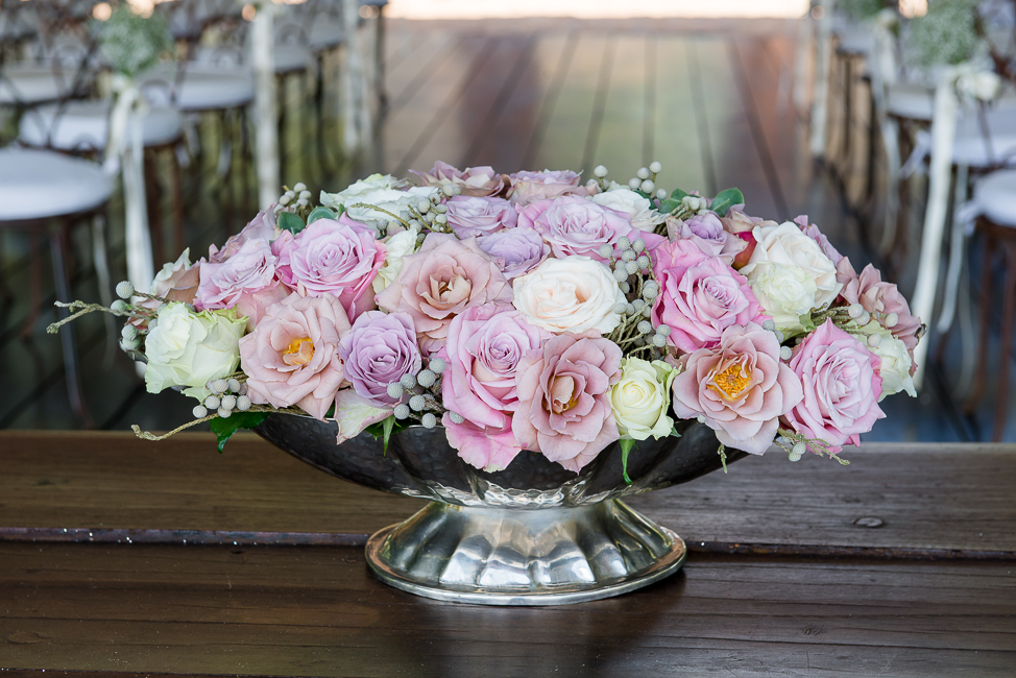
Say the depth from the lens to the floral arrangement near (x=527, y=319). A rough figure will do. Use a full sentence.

The depth of the floral arrangement near (x=527, y=319) is 1.00 metres.

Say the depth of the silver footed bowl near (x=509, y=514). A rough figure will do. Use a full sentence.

The silver footed bowl near (x=509, y=514) sits 1.09 metres from the camera.

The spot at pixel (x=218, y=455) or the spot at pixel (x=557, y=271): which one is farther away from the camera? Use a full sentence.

Comparing how far the spot at pixel (x=218, y=455) and the spot at pixel (x=557, y=271) are from the camera, the farther is the spot at pixel (x=218, y=455).

